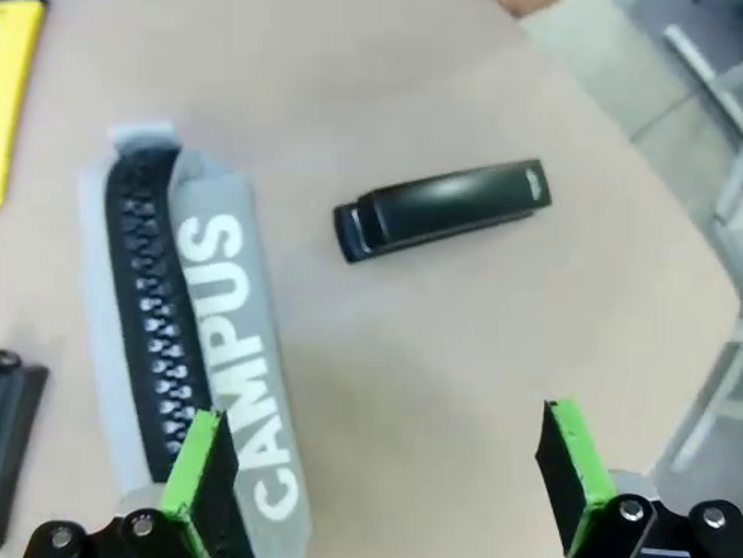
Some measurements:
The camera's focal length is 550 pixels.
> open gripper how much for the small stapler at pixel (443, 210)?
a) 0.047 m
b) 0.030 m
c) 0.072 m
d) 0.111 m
b
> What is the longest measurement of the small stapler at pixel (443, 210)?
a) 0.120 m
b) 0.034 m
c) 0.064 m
a
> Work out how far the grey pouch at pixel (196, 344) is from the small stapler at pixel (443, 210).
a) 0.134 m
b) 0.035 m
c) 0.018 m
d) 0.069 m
a
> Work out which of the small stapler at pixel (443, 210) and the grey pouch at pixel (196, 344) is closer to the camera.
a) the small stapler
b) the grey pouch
b
